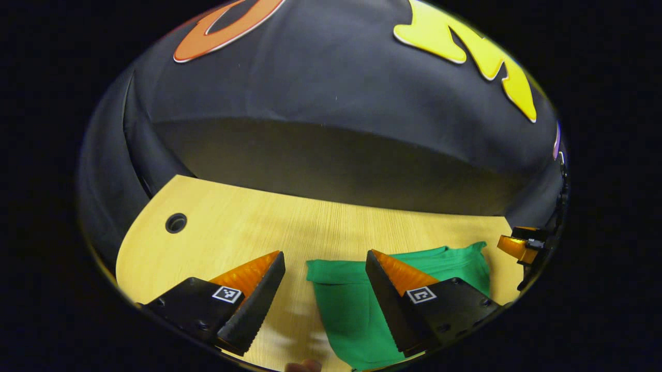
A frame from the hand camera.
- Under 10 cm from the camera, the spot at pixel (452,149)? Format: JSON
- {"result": false}
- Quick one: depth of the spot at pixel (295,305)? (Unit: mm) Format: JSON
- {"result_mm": 181}
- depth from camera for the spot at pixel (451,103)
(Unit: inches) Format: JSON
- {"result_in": 5.4}
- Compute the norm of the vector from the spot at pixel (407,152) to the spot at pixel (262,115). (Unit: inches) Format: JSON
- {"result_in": 8.5}
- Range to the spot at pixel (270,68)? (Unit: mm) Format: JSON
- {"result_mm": 149}
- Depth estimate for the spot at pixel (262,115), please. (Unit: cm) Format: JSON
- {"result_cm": 20.0}
